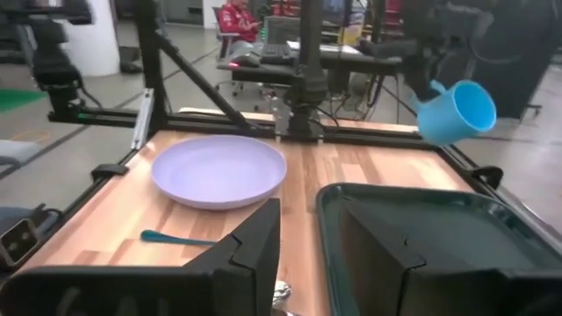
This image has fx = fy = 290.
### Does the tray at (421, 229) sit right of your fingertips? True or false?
true

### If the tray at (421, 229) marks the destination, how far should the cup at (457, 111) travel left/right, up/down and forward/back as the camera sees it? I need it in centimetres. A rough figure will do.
left: 2cm, down: 18cm, forward: 7cm

